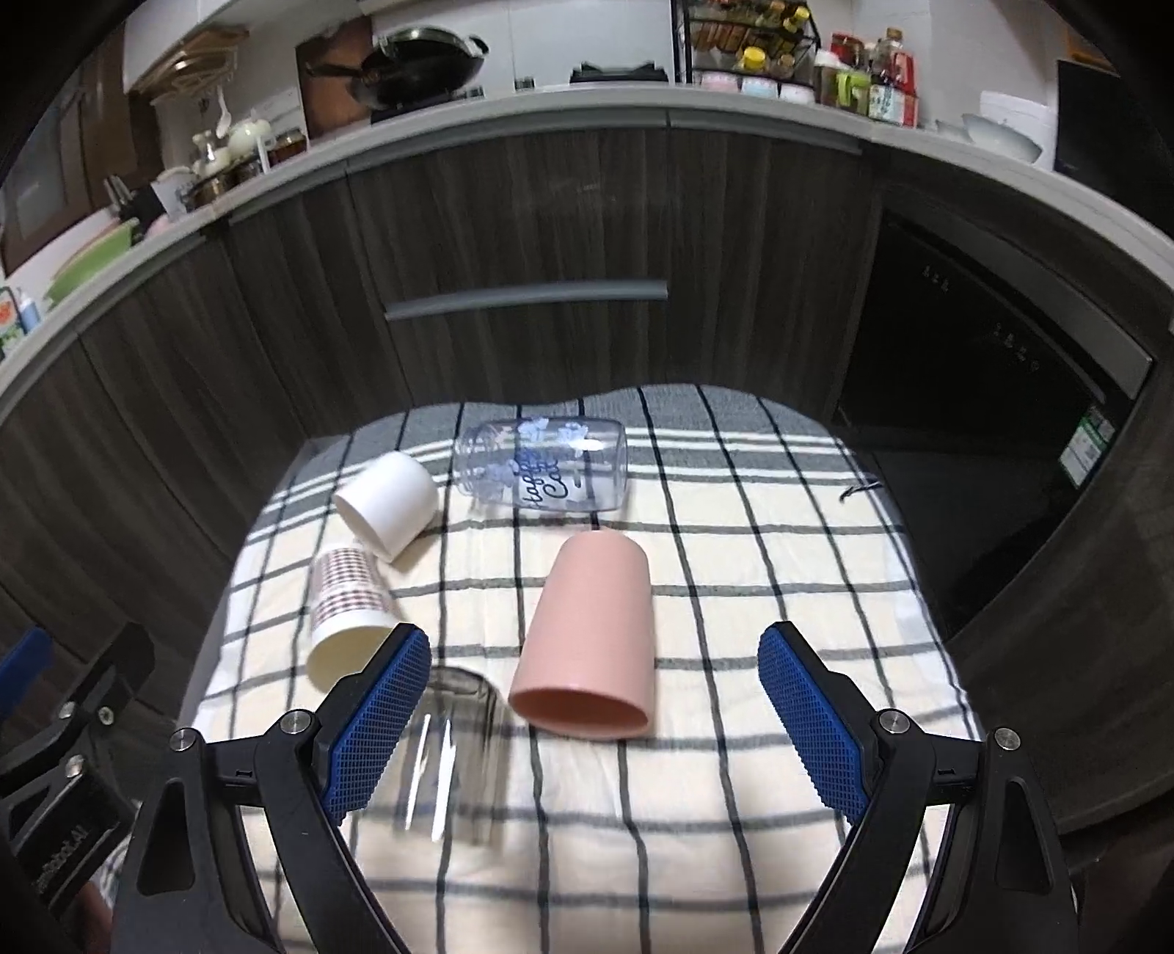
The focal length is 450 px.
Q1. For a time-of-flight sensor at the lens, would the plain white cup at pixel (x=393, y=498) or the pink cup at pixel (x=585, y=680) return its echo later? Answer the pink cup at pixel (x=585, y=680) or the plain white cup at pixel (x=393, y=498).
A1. the plain white cup

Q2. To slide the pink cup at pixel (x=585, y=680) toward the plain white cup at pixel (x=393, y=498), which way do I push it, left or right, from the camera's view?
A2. left

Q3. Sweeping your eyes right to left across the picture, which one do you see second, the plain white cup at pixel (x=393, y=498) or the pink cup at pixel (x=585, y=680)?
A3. the plain white cup

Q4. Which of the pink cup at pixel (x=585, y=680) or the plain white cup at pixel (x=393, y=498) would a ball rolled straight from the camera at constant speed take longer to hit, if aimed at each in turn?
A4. the plain white cup

